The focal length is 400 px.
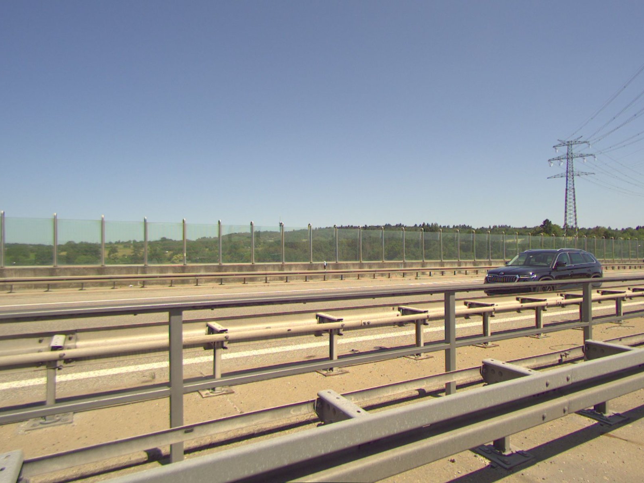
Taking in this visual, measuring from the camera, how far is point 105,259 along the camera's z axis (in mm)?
20454

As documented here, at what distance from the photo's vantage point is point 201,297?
13965 mm

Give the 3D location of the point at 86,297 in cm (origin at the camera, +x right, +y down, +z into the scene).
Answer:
(-874, 200, 1487)

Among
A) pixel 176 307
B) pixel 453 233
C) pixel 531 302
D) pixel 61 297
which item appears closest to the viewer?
pixel 531 302

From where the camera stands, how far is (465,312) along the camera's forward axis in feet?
20.3

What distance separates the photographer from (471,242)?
112 ft

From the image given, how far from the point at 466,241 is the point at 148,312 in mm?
28984

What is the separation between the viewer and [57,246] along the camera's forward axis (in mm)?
19477

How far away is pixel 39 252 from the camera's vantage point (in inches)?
751

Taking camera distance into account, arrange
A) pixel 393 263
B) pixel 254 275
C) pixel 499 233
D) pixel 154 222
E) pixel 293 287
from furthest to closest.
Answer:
pixel 499 233 → pixel 393 263 → pixel 254 275 → pixel 154 222 → pixel 293 287

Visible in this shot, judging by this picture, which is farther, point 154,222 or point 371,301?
point 154,222

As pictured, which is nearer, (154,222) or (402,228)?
(154,222)

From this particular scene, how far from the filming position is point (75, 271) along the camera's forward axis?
64.5 feet

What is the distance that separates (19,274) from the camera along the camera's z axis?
57.9ft

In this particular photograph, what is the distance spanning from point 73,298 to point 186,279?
25.4 feet

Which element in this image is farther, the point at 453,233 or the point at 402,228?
the point at 453,233

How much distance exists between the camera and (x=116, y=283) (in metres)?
20.3

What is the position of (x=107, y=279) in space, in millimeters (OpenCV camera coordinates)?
(-10933, 1863, 20370)

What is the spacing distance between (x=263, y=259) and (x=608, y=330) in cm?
1995

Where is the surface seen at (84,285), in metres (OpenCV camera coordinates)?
(-11.34, 2.02, 19.11)

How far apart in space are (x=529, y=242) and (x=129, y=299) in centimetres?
3625

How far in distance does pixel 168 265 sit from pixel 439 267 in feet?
63.9

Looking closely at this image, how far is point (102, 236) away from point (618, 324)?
21.3m
